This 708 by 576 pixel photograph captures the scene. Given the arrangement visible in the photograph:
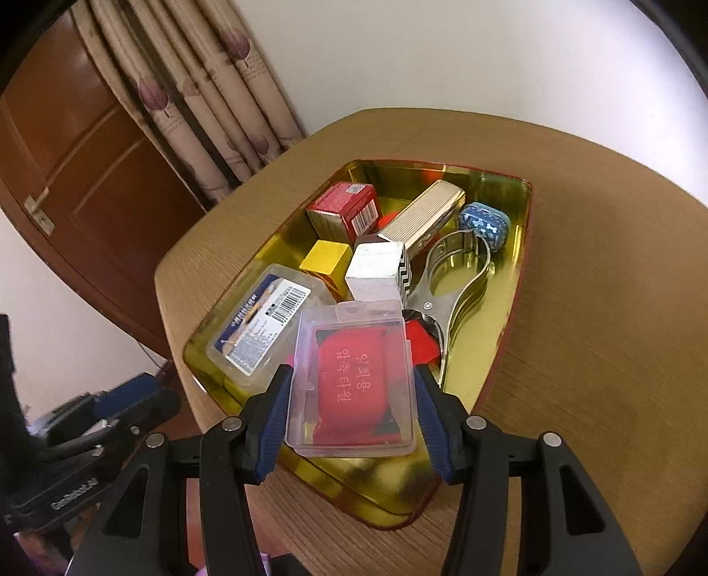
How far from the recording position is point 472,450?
0.062m

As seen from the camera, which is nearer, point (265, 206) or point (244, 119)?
point (265, 206)

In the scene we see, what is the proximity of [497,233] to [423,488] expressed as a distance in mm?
158

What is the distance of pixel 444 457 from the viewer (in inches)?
2.48

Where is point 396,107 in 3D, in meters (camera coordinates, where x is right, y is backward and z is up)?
(0.103, -0.486, 0.428)

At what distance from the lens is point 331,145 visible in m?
0.433

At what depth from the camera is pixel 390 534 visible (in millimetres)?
103

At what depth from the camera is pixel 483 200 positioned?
0.181m

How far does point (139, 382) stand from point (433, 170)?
0.919 ft

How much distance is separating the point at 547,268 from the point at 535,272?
0.012 m

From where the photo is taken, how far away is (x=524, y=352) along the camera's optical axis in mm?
137

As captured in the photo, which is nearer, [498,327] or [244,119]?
[498,327]

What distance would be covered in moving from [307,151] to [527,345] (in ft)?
1.562

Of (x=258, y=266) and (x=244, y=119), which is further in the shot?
(x=244, y=119)

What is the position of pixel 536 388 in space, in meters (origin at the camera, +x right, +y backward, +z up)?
(0.106, -0.122, -0.049)

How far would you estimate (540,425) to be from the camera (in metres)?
0.109

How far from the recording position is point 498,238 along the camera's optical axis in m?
0.157
